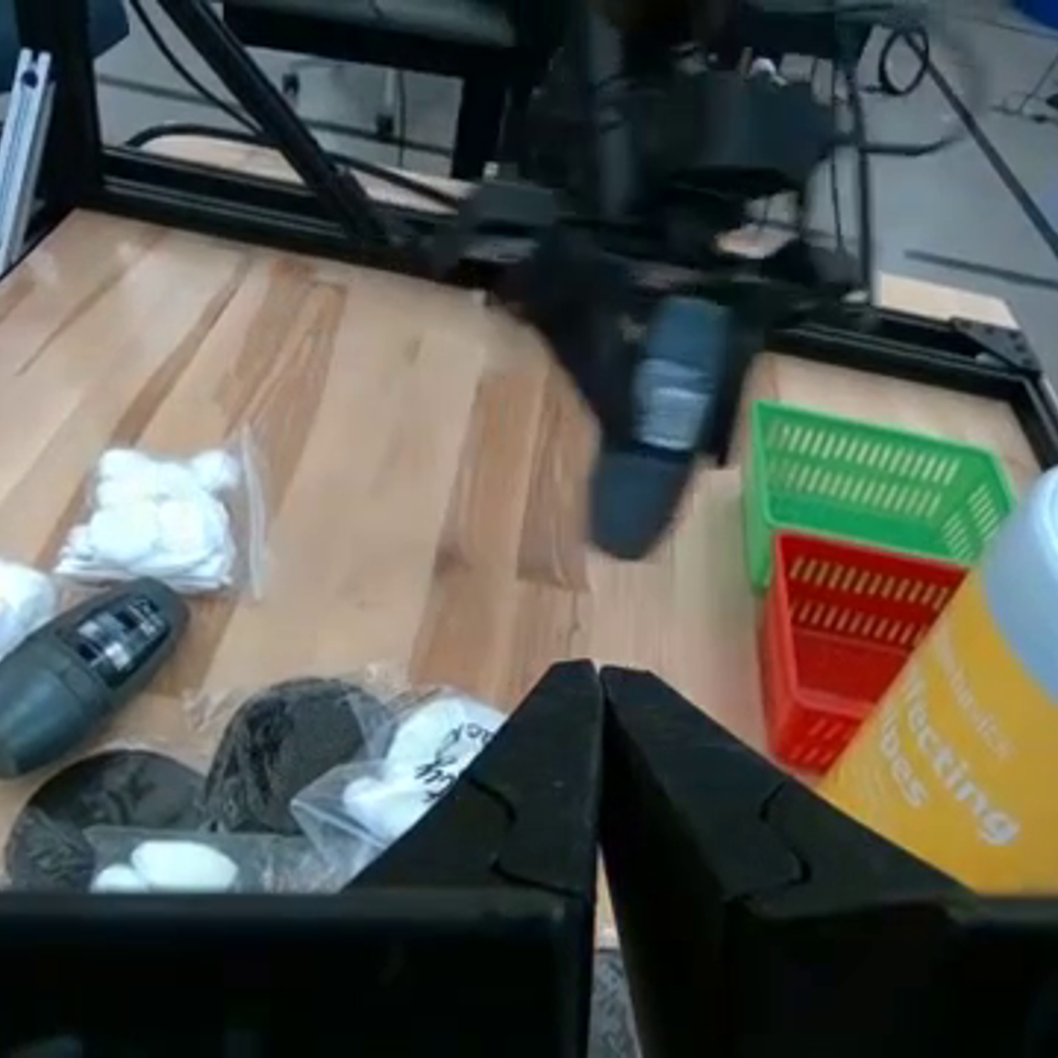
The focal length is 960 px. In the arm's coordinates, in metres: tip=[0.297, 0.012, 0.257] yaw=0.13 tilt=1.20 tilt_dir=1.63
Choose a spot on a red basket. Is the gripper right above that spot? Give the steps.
Red basket: pixel (853, 598)
Spot straight below the gripper: below the image
Error right in the image ~ 0.212 m
Error up in the image ~ 0.279 m
Image right, in the arm's axes = (cos(yaw), sin(yaw)) = (cos(0.13), sin(0.13)) = (0.992, 0.130)
Image up, in the arm's axes = (-sin(yaw), cos(yaw)) = (-0.130, 0.992)
Move = error right * image right + error up * image up = 0.212 * (0.992, 0.130) + 0.279 * (-0.130, 0.992) = (0.174, 0.304) m
Goal = tip + move = (0.297, 0.012) + (0.174, 0.304) = (0.471, 0.316) m
Length of the move = sqrt(0.174**2 + 0.304**2) = 0.350 m
Lined up (within 0.02 m)? 0.350 >= 0.02, so no
